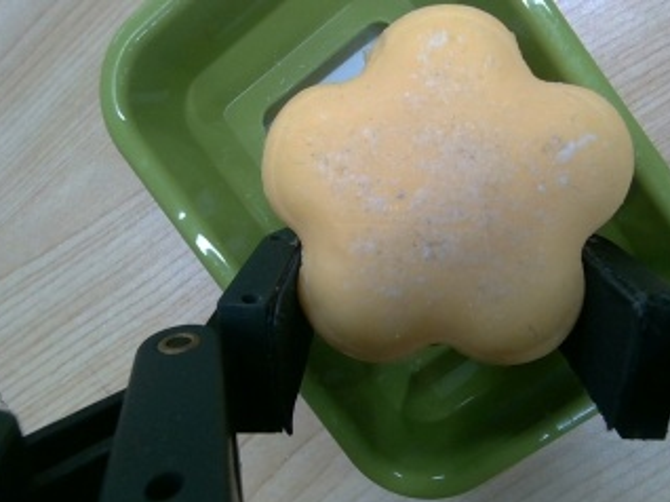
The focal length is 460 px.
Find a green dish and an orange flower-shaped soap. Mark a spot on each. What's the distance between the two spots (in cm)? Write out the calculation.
Green dish: pixel (437, 418), depth ≈ 12.3 cm
Orange flower-shaped soap: pixel (449, 167), depth ≈ 7.0 cm
Gap in the image plane ≈ 5.8 cm
Depth gap = 12.3 − 7.0 = 5.3 cm
Distance = √(gap in the image plane² + depth gap²) = √(5.8² + 5.3²) = 7.9 cm
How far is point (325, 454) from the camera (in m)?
0.14
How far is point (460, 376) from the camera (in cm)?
12.9
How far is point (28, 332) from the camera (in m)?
0.15
